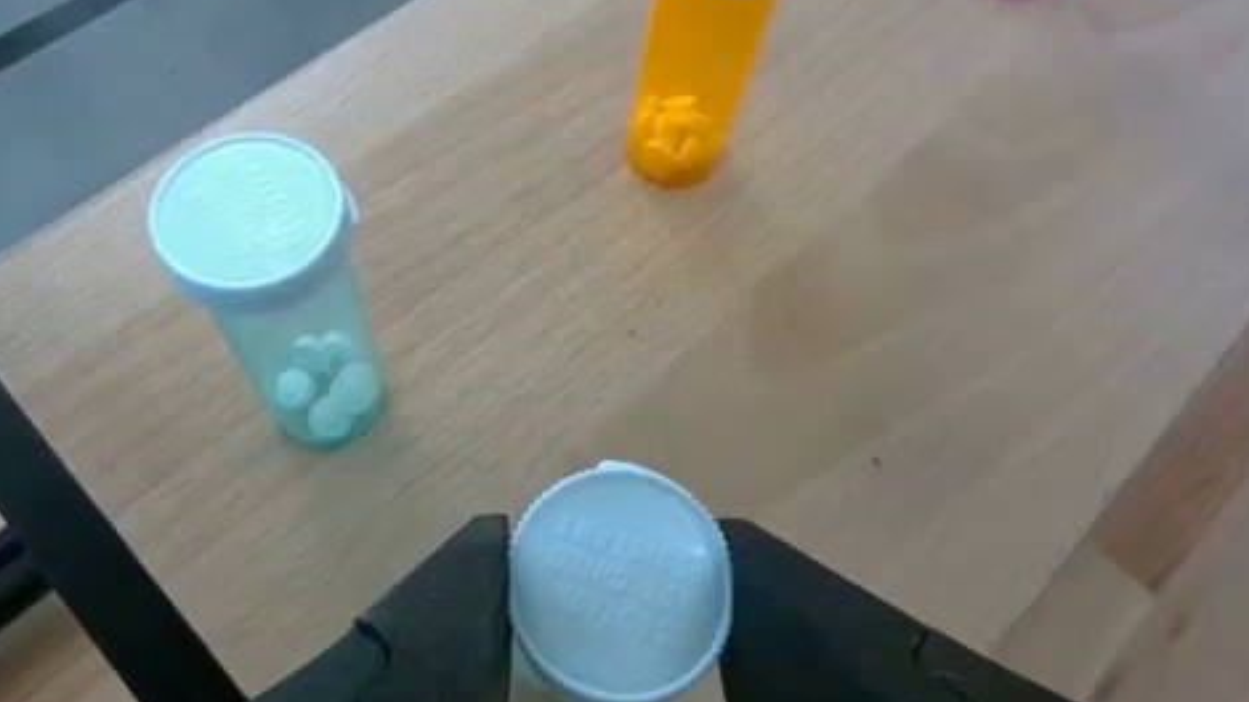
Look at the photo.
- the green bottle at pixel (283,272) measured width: 2.3 centimetres
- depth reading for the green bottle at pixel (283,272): 11.2 centimetres
